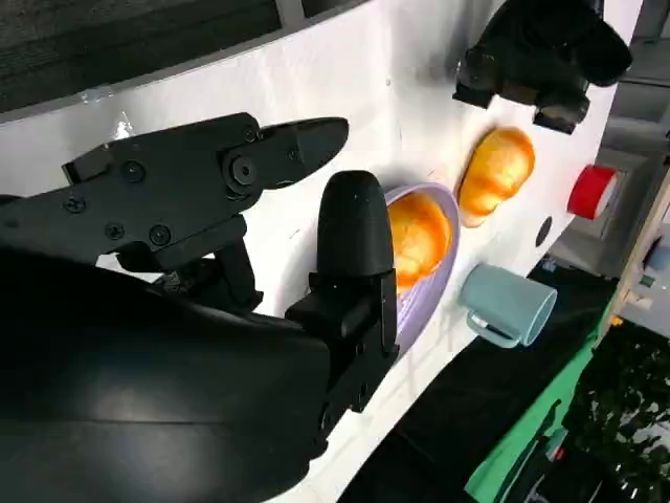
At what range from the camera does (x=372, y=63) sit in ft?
0.83

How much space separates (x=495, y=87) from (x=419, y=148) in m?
0.07

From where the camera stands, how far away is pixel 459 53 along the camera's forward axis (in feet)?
1.05

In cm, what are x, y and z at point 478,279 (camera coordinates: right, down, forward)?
(18.1, 3.0, 51.7)

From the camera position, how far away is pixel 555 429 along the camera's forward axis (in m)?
1.29

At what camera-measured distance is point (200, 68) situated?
178 mm

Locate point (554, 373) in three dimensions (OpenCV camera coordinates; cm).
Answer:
(50.3, 27.1, 93.6)

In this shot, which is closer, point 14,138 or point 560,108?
point 14,138

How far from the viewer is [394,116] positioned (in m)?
0.29

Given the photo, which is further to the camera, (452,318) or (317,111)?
(452,318)

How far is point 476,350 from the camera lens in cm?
99.2

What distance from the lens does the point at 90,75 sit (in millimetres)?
715

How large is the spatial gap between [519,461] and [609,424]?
3.61 meters

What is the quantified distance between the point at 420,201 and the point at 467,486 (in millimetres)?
711

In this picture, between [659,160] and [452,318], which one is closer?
[452,318]

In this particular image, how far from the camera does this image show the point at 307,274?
0.29 m

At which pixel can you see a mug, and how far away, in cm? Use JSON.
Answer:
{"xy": [508, 304], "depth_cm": 48.9}

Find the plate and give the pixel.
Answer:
(448, 260)

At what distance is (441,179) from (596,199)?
47.8 cm
